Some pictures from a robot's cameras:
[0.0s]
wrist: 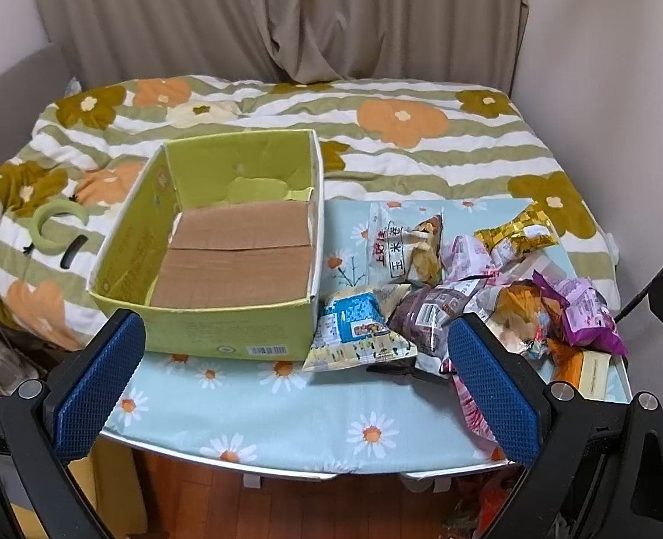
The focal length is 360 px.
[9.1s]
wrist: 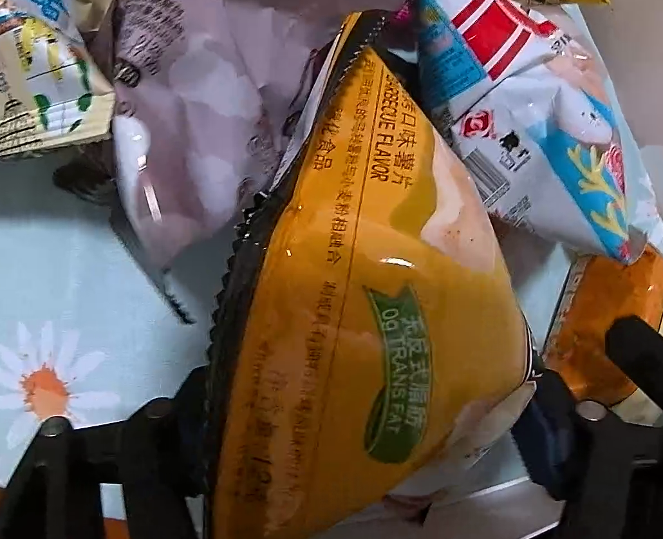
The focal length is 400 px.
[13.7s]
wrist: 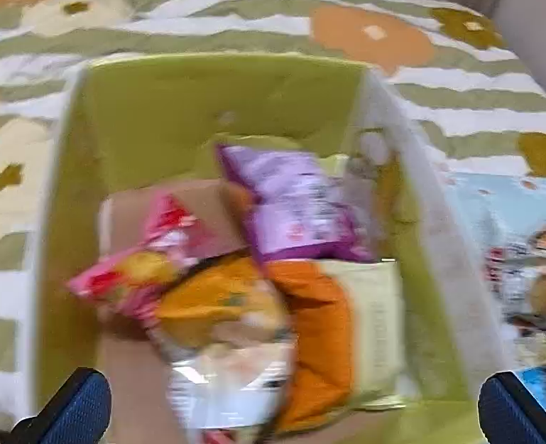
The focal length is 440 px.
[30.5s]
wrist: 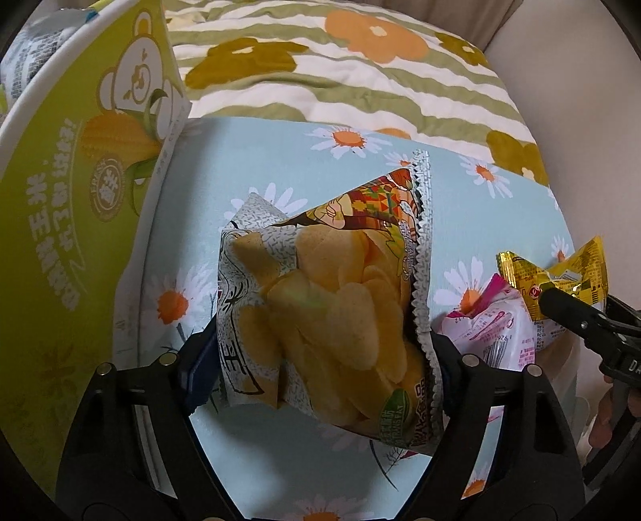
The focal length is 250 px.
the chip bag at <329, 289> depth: 72 millimetres.
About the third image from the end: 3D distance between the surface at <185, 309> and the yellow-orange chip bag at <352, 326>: 85 millimetres.
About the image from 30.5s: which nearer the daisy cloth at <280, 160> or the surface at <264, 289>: The surface at <264, 289>.
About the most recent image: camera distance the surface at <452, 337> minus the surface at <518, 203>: -75 millimetres.
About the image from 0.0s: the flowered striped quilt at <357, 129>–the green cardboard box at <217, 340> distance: 883 millimetres.
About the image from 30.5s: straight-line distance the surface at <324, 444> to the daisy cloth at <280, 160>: 182 millimetres.
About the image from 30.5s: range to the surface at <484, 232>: 160 millimetres.
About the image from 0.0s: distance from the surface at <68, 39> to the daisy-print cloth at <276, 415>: 1754 millimetres.
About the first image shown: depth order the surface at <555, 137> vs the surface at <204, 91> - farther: The surface at <204, 91>.
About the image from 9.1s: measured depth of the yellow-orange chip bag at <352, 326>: 63 millimetres.
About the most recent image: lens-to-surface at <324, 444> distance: 108 millimetres.
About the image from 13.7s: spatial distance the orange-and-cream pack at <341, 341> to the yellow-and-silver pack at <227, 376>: 80 millimetres.
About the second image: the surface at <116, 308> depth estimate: 122 millimetres.
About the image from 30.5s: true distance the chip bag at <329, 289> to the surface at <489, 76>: 898 millimetres.
